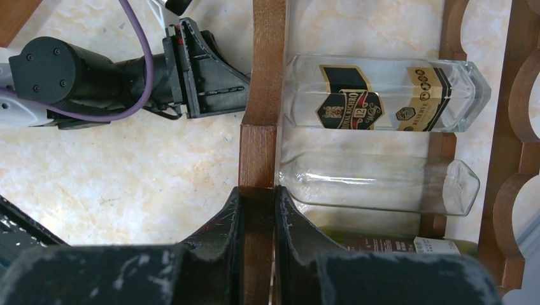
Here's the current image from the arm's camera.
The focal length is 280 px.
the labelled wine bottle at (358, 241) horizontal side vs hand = right
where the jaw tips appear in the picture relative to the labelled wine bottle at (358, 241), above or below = above
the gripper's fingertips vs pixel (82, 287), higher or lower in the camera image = higher
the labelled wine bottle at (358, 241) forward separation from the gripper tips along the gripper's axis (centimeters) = 5
